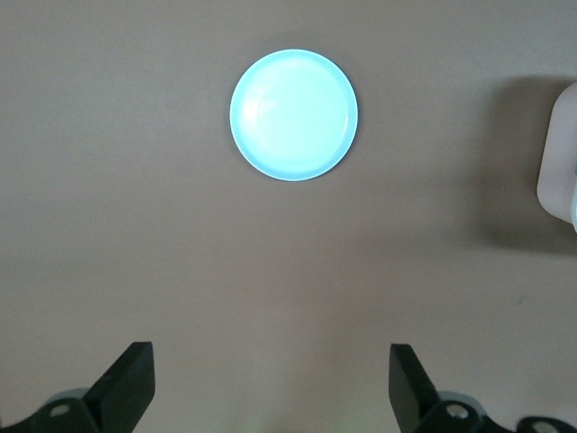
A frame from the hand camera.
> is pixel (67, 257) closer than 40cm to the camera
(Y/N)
N.
